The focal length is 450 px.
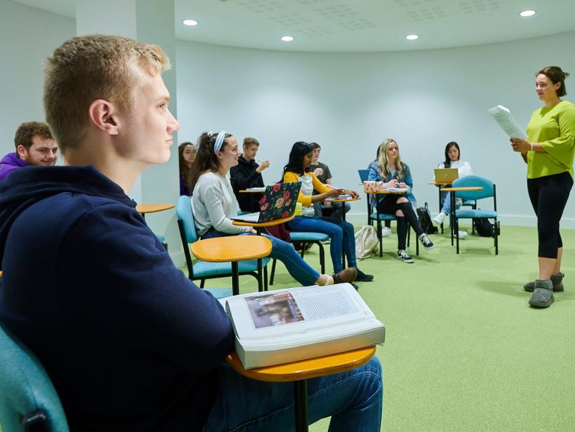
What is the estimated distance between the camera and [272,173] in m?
8.35

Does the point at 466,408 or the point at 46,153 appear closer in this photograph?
the point at 466,408

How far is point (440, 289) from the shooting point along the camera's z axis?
383 cm

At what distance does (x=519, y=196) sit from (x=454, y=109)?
75.8 inches

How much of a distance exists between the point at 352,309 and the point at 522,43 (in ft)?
26.2

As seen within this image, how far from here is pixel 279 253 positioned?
9.70ft

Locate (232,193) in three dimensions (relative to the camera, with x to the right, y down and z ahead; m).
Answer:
(-0.40, -0.16, 3.36)

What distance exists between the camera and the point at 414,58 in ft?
27.2

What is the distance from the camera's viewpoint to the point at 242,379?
99 centimetres

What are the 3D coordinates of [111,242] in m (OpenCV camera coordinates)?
(-0.28, 0.04, 0.75)

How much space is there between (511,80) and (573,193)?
2.15m

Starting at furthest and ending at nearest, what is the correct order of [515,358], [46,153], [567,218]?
[567,218]
[46,153]
[515,358]

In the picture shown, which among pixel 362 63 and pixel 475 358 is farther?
pixel 362 63

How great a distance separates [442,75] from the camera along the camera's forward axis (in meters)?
8.15

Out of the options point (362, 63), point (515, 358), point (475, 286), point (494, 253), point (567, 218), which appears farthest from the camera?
point (362, 63)

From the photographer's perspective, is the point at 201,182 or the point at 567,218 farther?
the point at 567,218

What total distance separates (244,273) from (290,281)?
5.51 ft

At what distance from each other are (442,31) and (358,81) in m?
1.99

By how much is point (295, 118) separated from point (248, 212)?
140 inches

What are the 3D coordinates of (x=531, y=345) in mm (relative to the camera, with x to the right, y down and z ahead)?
(1442, 763, 2589)

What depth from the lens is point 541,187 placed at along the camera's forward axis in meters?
3.22

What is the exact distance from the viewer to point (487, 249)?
5.44 meters

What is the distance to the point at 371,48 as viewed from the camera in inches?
320
